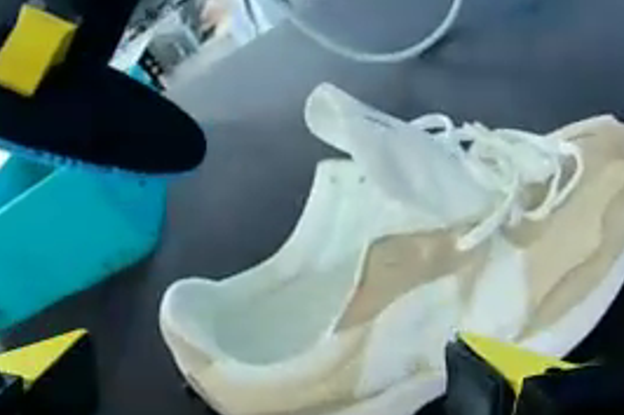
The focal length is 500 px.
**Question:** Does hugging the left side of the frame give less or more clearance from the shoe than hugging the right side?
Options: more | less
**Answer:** more

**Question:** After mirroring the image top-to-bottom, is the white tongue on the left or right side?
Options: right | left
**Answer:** right

